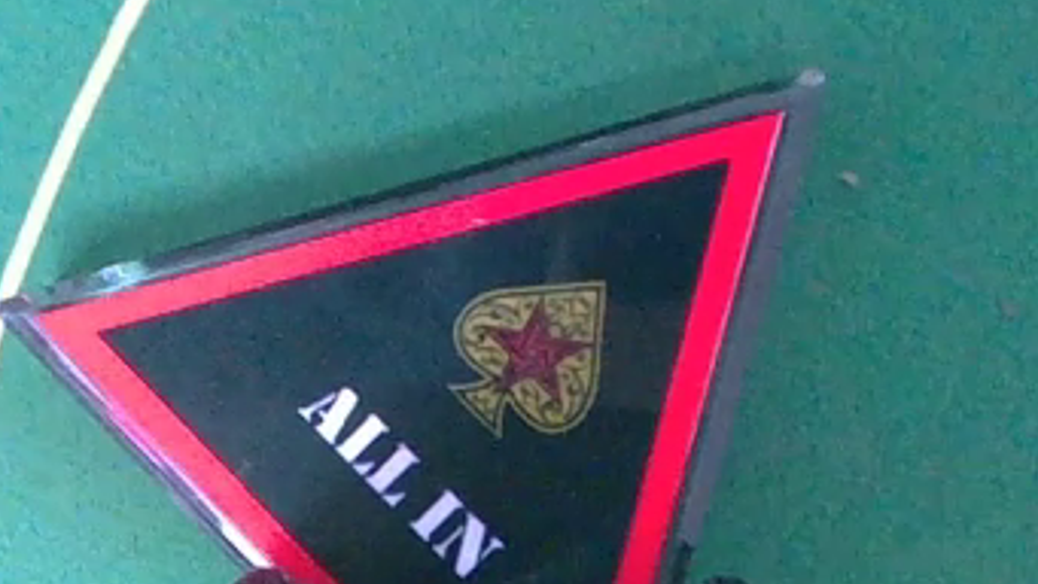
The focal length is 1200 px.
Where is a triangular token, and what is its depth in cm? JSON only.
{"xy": [439, 399], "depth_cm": 9.2}
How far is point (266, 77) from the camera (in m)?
0.10
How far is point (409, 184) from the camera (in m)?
0.10
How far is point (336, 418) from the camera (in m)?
0.09
